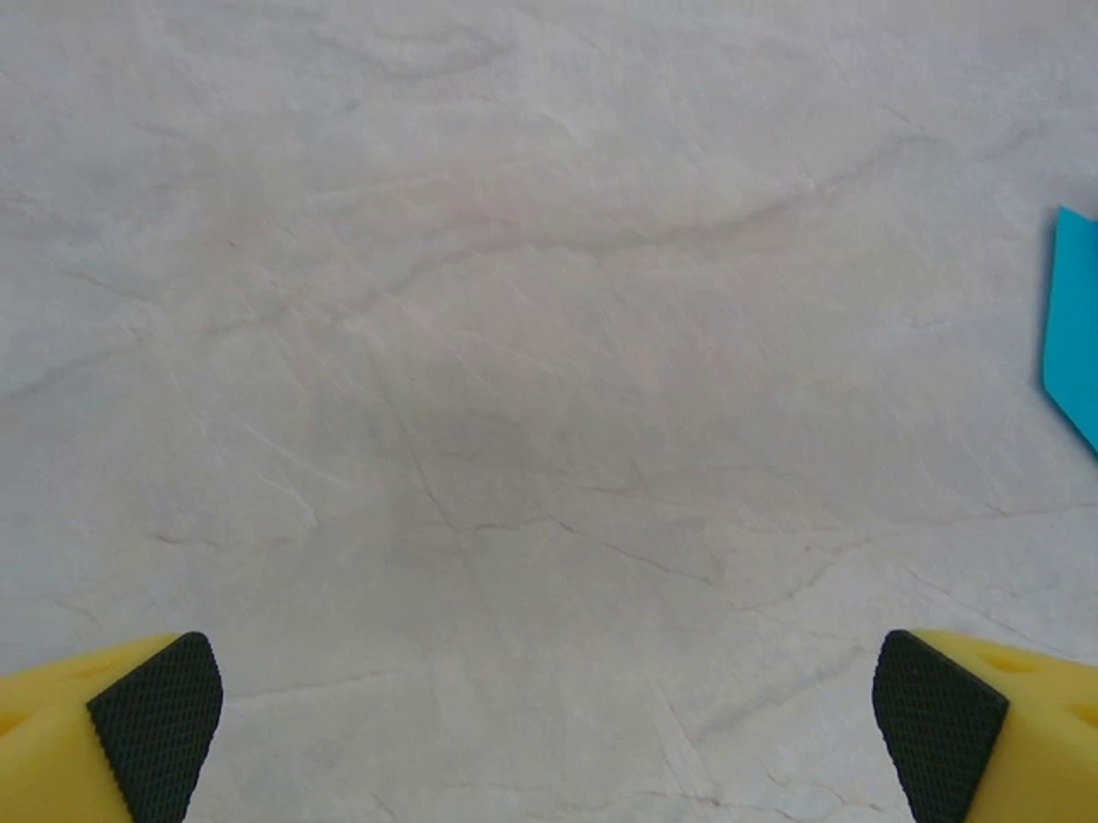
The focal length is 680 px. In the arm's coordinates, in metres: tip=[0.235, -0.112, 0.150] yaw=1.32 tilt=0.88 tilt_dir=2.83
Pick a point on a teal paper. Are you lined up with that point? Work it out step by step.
Teal paper: at (1069, 372)
Spot straight below the gripper: (512, 695)
Gap right in the picture: about 0.222 m
Gap up in the picture: about 0.118 m
Picture right, in the arm's axes = (cos(yaw), sin(yaw)) = (cos(1.32), sin(1.32)) = (0.248, 0.969)
Picture up, in the arm's axes = (-sin(yaw), cos(yaw)) = (-0.969, 0.248)
Move = gap right * picture right + gap up * picture up = 0.222 * (0.248, 0.969) + 0.118 * (-0.969, 0.248) = (-0.059, 0.244) m
Target = tip + move = (0.235, -0.112) + (-0.059, 0.244) = (0.176, 0.132) m
Length of the move = sqrt((-0.059)^2 + 0.244^2) = 0.251 m
Lined up (within 0.02 m)? 0.251 >= 0.02, so no
